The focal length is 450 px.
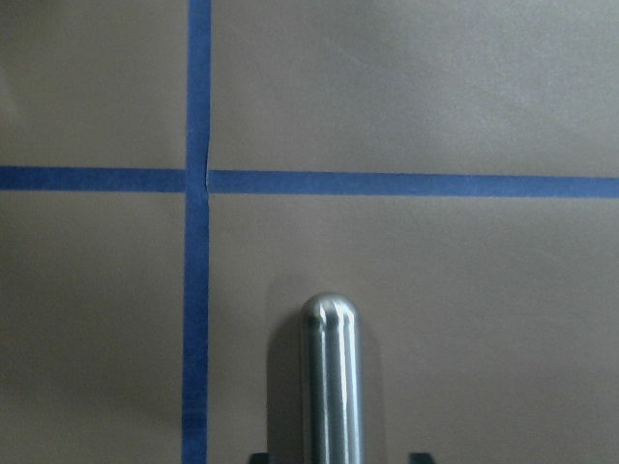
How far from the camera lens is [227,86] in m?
0.192

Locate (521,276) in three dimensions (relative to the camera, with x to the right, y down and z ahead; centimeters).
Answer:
(9.4, 1.9, 20.0)

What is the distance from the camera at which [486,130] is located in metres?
0.204

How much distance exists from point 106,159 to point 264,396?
0.382ft

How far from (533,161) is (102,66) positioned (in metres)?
0.193

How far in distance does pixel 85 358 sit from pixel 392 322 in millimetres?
125

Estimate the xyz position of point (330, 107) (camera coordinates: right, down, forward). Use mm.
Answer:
(9, -56, 197)

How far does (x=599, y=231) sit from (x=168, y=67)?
205mm

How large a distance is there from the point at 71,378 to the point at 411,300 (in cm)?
14.1

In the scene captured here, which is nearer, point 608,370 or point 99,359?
point 99,359

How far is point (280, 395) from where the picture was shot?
0.184 metres

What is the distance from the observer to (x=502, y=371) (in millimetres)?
195

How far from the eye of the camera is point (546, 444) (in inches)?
7.66

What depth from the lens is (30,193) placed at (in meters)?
0.180

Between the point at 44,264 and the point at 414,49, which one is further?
the point at 414,49

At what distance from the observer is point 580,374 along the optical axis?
19.9 cm

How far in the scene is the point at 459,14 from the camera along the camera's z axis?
207 mm

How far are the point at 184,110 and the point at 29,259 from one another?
86 mm

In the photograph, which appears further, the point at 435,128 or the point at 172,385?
the point at 435,128

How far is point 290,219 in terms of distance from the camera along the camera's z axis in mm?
190

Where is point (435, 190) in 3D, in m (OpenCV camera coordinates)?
(0.056, -0.019, 0.199)
